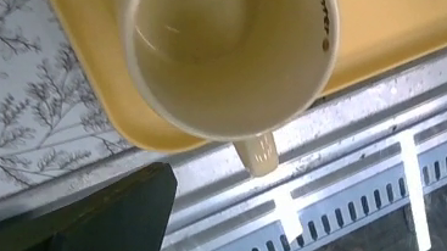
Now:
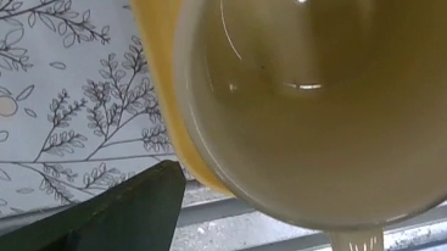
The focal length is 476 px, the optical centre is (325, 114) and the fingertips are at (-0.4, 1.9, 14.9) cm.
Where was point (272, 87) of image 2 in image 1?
[187, 59]
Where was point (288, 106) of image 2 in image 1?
[201, 69]
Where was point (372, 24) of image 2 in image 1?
[245, 5]
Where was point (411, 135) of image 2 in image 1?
[281, 77]
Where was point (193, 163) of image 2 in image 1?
[132, 133]
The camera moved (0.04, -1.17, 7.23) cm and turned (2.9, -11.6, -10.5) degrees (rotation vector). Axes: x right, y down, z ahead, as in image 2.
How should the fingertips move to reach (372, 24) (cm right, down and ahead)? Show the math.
In image 1: (245, 5)
Lens distortion: small
With the camera's turn undone = (245, 5) rotated by (-2.9, 11.6, 10.5) degrees = (360, 27)
Disparity in x = 360 − 372 = -12 px
Pixels from centre = 360 − 325 = 35 px
Depth = (focal length × move right − pixels from centre × move ahead) ÷ disparity = (476 × 0.04 − 35 × 7.23) ÷ (-12) = (19.04 − 253.05) ÷ (-12) = -234.01 ÷ (-12) = 19.5 cm
Right of the camera = (x − centre x) × depth ÷ focal length = (372 − 325) × 19.5 ÷ 476 = 1.9 cm
Down from the camera = (y − centre y) × depth ÷ focal length = (24 − 114) × 19.5 ÷ 476 = -3.7 cm
From the fingertips = (right, down, depth) − fingertips = (1.9, -3.7, 19.5) − (-0.4, 1.9, 14.9) = (2.3, -5.6, 4.6) cm
Would the fingertips close on that exact spot? no
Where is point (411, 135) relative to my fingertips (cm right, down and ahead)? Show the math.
In image 1: (281, 77)
Lens distortion: small
With the camera's turn undone = (281, 77) rotated by (-2.9, 11.6, 10.5) degrees = (382, 102)
Disparity in y = 102 − 135 = -33 px
Pixels from centre = 102 − 114 = -12 px
Depth = (focal length × move down − pixels from centre × move ahead) ÷ disparity = (476 × (-1.17) − (-12) × 7.23) ÷ (-33) = (-556.92 − (-86.76)) ÷ (-33) = -470.16 ÷ (-33) = 14.2 cm
Right of the camera = (x − centre x) × depth ÷ focal length = (411 − 325) × 14.2 ÷ 476 = 2.6 cm
Down from the camera = (y − centre y) × depth ÷ focal length = (135 − 114) × 14.2 ÷ 476 = 0.6 cm
From the fingertips = (right, down, depth) − fingertips = (2.6, 0.6, 14.2) − (-0.4, 1.9, 14.9) = (3.0, -1.3, -0.7) cm
Would the fingertips close on that exact spot? maybe
